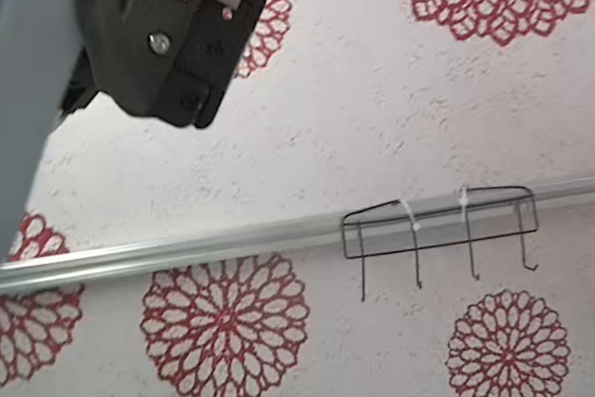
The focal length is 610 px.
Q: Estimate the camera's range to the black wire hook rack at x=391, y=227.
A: 30.1 inches
